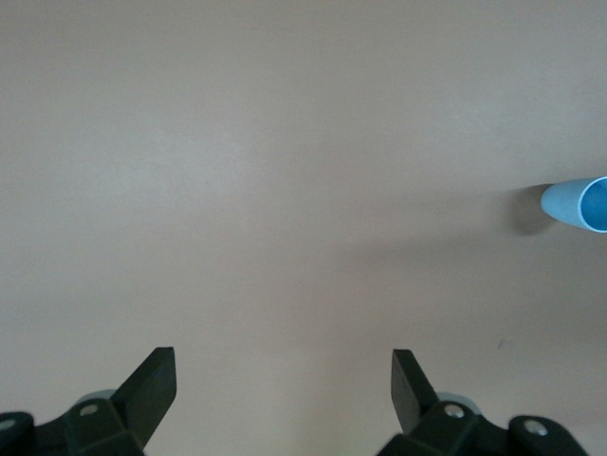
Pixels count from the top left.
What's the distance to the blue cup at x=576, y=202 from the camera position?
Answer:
It's 51.1cm away.
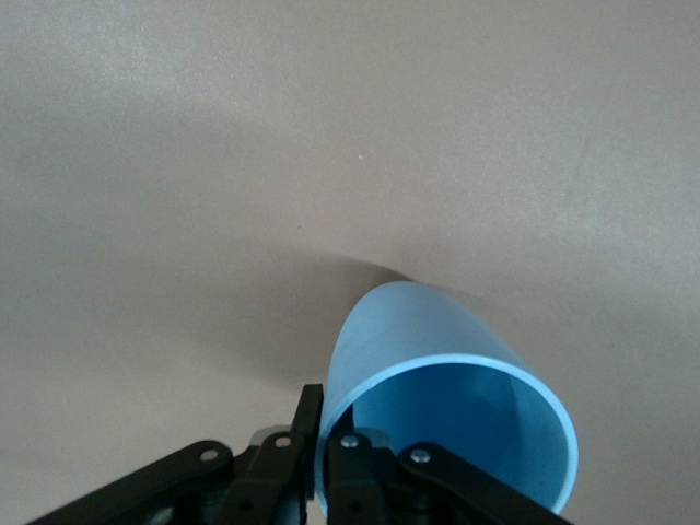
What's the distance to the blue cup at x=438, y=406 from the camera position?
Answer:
It's 19.5cm away.
